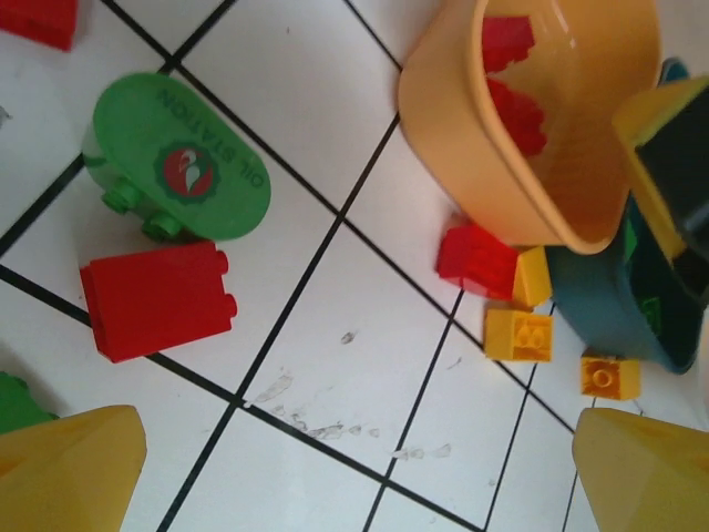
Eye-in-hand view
**If a person has spotted the red cube lego at (x=42, y=21), is looking leftward in the picture the right advice for finding the green lego at (x=168, y=163)?**
no

**With pixel rows counted downward from the top edge, which has the smaller row number, the green lego at (x=168, y=163) or the red cube lego at (x=42, y=21)?**
the red cube lego

**Would choosing the green lego at (x=168, y=163) be an error if the request was for whichever of the green lego at (x=168, y=163) and the red cube lego at (x=42, y=21) is further left in the image?**
yes

